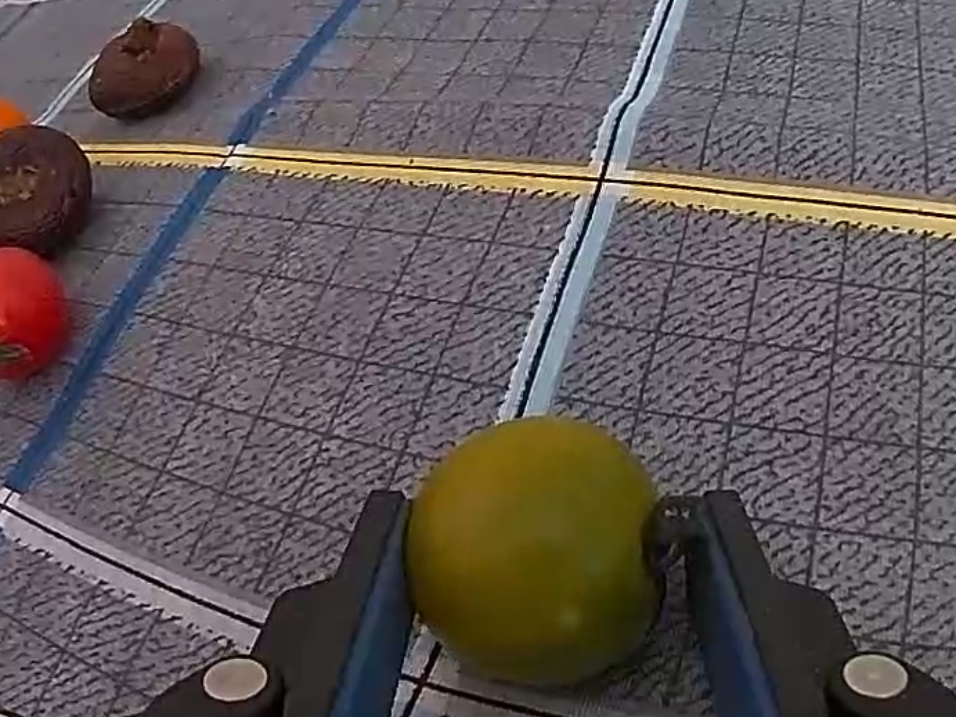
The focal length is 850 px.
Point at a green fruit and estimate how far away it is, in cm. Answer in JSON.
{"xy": [531, 551], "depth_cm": 10.1}
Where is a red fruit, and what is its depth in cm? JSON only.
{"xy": [6, 312], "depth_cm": 16.3}
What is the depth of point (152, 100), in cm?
23.7
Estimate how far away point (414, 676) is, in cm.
12.2
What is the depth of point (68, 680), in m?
0.127
